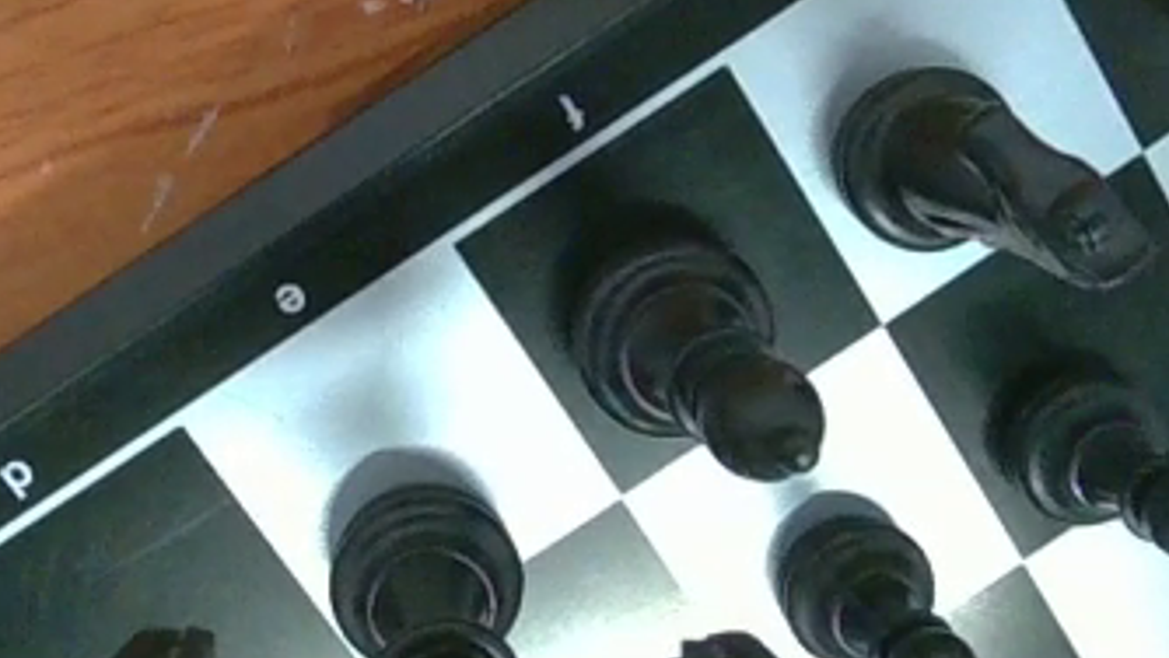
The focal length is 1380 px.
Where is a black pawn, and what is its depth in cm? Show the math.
Position in the image: (855, 579)
Endpoints: (817, 655), (933, 597)
Size in the image = √((933 − 817)² + (655 − 597)²) = 130 px
Physical size ≈ 1.3 cm
Depth = focal length × physical size / size in the image = 1380 × 1.3 / 130 = 13.8 cm
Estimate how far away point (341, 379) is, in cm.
13.4
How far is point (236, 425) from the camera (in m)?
0.134
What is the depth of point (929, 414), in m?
0.140
